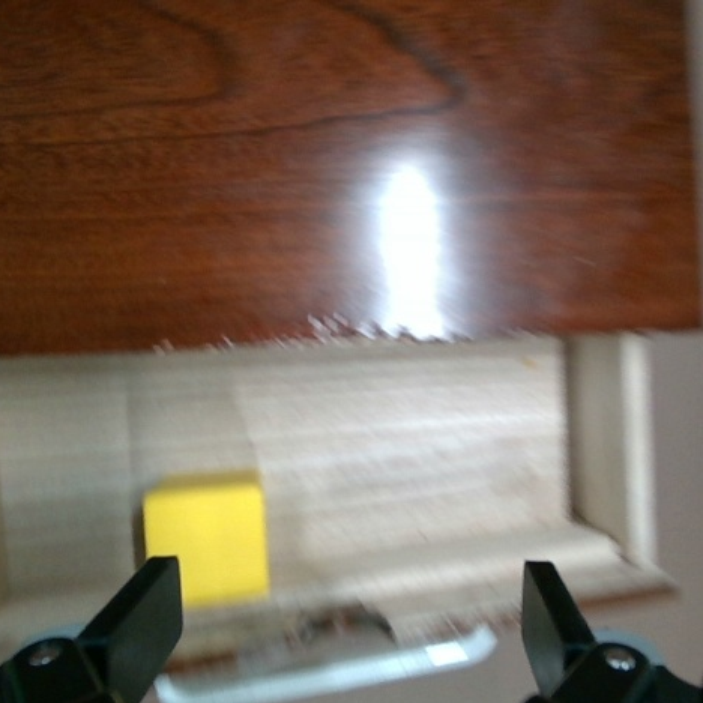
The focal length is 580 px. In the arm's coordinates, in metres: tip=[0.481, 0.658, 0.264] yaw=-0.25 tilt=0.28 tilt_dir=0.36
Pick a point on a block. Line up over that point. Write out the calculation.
Block: pixel (205, 537)
Going straight down, the gripper lands at: (309, 488)
Error right in the picture ≈ -0.050 m
Error up in the picture ≈ -0.015 m
Picture right, in the arm's axes = (cos(yaw), sin(yaw)) = (cos(-0.25), sin(-0.25)) = (0.969, -0.247)
Picture up, in the arm's axes = (-sin(yaw), cos(yaw)) = (0.247, 0.969)
Move = error right × picture right + error up × picture up = -0.050 × (0.969, -0.247) + (-0.015) × (0.247, 0.969) = (-0.052, -0.002) m
Target = tip + move = (0.481, 0.658) + (-0.052, -0.002) = (0.429, 0.656) m
Length of the move = √((-0.052)² + (-0.002)²) = 0.052 m
Lined up before the move (within 0.02 m)? 0.052 ≥ 0.02, so no
